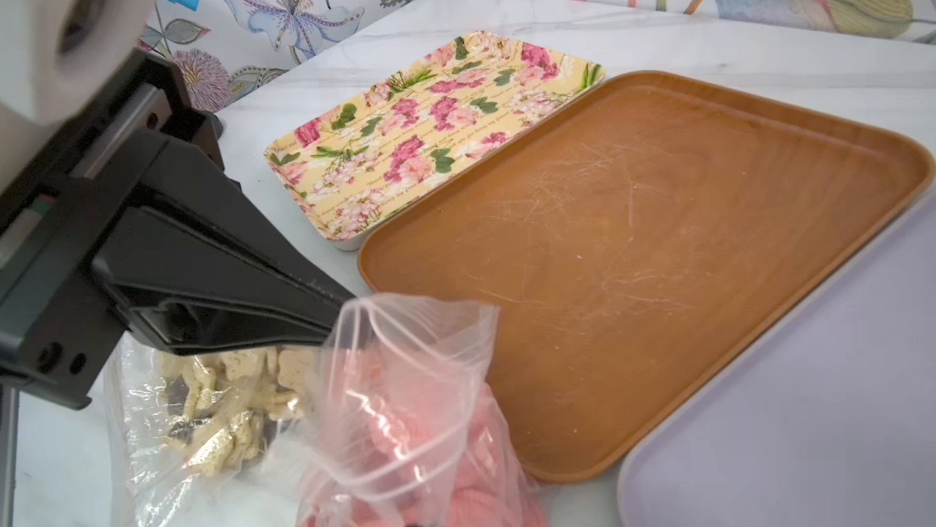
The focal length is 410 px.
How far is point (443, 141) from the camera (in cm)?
39.0
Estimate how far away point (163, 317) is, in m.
0.127
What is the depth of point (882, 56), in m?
0.319
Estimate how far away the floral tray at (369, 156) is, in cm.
43.0
